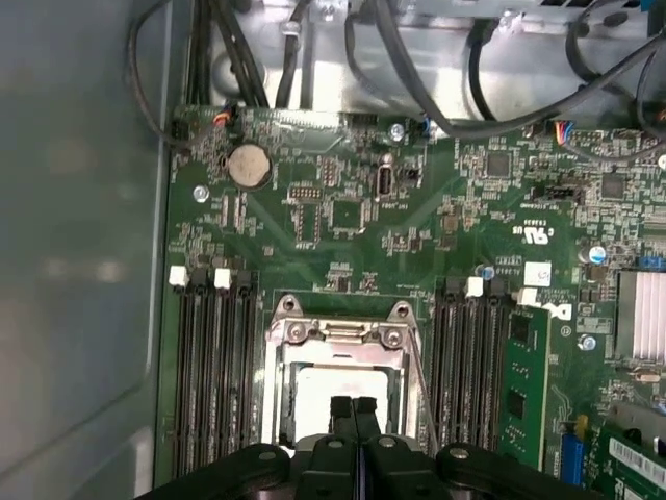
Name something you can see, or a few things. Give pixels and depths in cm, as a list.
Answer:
- cpu (312, 394): 19.5 cm

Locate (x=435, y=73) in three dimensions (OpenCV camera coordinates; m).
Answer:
(0.055, -0.096, 0.217)

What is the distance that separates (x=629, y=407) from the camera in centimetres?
17.1

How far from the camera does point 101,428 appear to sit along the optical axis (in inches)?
6.21

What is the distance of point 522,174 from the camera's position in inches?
8.04

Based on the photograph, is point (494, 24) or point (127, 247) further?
point (494, 24)

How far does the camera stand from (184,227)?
8.01 inches

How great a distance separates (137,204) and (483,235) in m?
0.162

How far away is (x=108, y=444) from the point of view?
0.164 meters

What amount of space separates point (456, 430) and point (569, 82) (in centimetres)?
19.0

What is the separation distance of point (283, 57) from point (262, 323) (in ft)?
0.462

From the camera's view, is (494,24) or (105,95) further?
(494,24)

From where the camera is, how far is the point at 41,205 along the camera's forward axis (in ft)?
0.390

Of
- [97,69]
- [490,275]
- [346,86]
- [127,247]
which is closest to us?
[97,69]

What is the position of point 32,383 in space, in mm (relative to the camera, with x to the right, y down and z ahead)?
(-87, 38, 120)

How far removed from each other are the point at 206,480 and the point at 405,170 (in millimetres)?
155

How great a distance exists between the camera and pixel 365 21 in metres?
0.217

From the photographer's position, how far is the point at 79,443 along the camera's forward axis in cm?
14.4
